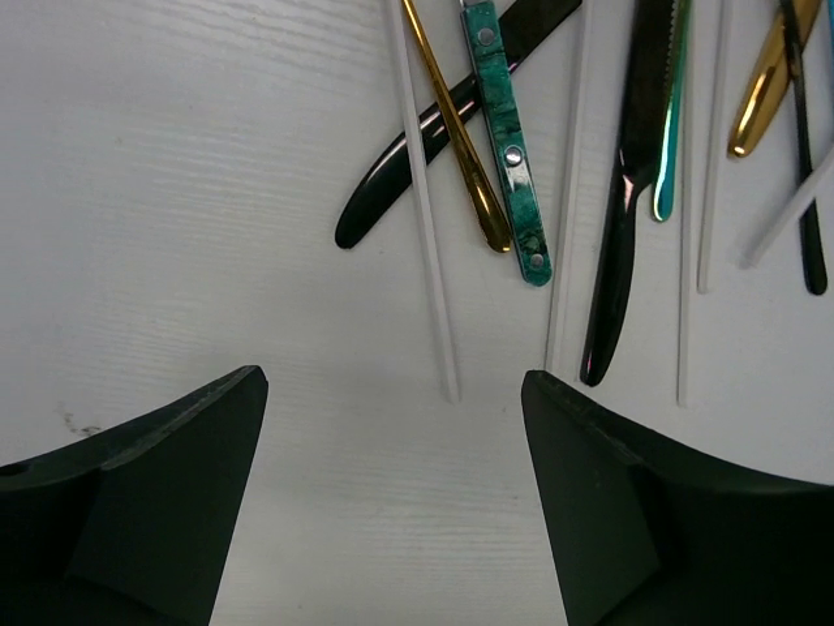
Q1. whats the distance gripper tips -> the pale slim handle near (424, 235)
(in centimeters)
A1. approximately 9.2 centimeters

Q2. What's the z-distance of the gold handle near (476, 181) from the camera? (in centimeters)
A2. approximately 21.2 centimeters

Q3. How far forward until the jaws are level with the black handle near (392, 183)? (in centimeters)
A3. approximately 9.6 centimeters

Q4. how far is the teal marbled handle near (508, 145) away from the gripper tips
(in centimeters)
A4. approximately 11.3 centimeters

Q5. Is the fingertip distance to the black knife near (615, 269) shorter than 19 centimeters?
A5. yep

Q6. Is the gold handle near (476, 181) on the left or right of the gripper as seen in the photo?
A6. right

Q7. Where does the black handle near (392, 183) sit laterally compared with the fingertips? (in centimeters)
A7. left: 0.3 centimeters

